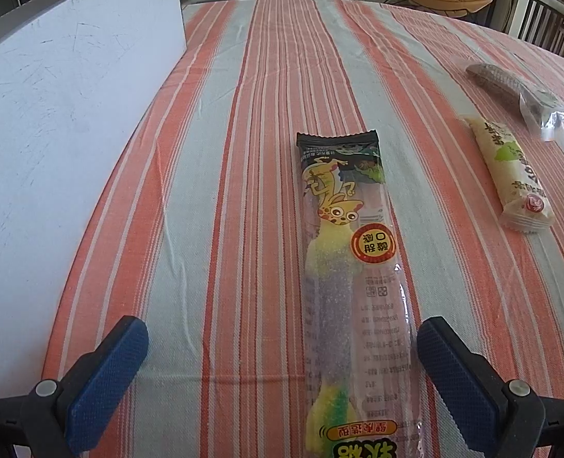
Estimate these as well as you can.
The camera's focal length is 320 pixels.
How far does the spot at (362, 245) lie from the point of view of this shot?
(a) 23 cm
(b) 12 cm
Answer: (b) 12 cm
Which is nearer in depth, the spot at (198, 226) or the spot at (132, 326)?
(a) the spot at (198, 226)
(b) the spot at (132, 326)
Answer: (b) the spot at (132, 326)
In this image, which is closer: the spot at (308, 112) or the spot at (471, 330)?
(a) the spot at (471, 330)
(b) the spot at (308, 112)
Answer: (a) the spot at (471, 330)
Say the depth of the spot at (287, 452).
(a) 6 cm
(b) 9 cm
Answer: (b) 9 cm
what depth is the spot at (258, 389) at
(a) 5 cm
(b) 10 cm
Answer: (b) 10 cm
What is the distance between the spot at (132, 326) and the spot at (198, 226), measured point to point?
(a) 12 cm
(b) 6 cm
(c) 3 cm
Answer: (b) 6 cm
